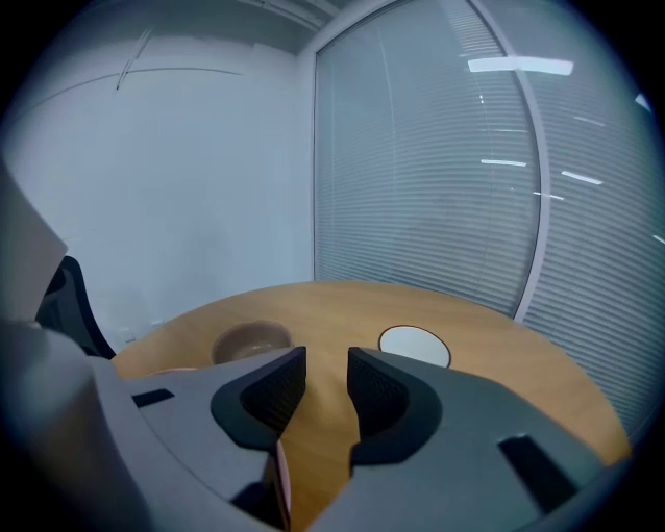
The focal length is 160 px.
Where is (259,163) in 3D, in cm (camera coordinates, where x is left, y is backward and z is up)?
(42.7, -77.6, 59.6)

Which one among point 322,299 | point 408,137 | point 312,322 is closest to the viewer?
point 312,322

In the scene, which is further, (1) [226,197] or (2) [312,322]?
(1) [226,197]

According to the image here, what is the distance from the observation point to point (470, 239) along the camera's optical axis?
41.1 centimetres

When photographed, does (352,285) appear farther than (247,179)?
No

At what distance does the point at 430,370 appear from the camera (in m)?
0.06

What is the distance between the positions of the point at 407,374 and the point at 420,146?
703 mm

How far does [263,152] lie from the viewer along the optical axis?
76.8 centimetres

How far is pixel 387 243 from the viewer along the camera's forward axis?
0.65 m

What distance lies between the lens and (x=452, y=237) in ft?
1.49

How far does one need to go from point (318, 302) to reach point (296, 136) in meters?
1.03

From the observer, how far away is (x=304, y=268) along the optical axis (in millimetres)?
1021

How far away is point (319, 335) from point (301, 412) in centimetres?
14.4

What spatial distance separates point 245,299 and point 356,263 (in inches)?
21.60

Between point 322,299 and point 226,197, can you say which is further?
point 226,197

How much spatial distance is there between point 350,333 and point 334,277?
65.3 cm

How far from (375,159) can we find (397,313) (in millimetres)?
641

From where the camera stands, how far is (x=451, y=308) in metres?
0.36

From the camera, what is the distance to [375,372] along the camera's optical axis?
73 mm

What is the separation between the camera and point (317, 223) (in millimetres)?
966

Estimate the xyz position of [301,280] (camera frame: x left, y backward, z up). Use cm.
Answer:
(20.4, -102.7, -9.7)

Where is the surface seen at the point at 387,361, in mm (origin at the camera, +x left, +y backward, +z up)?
(-31, -79, -55)

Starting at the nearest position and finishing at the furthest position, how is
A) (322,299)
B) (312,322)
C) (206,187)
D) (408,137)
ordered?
(312,322) → (322,299) → (408,137) → (206,187)
